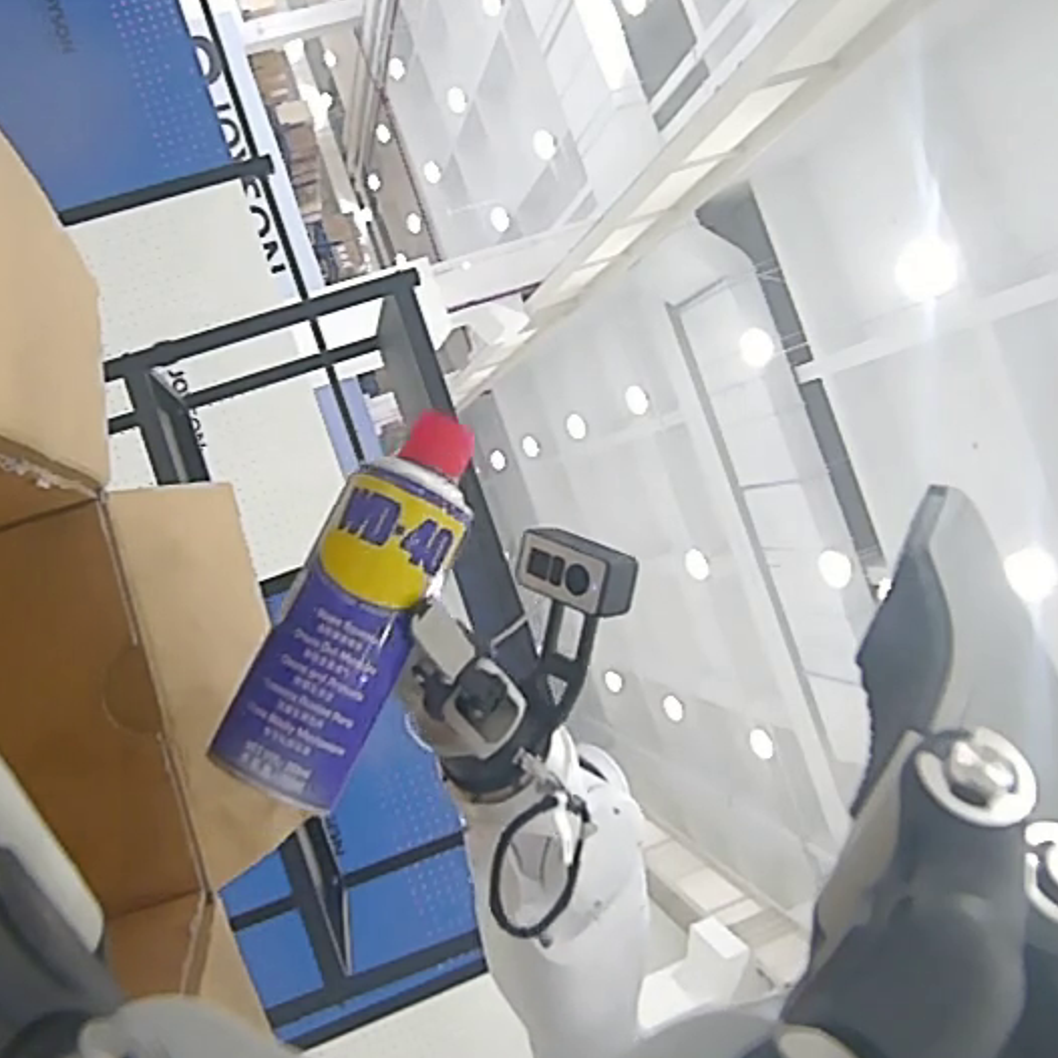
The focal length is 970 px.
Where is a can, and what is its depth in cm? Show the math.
Location: (338, 636)
Opposite edges: (265, 791), (447, 415)
Span in pixels = √((447 − 265)² + (791 − 415)²) = 418 px
Actual span ≈ 19.7 cm
Depth = focal length × actual span / span in pixels = 970 × 19.7 / 418 = 45.7 cm
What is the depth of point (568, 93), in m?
6.191
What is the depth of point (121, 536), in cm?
53.3
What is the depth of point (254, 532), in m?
3.223
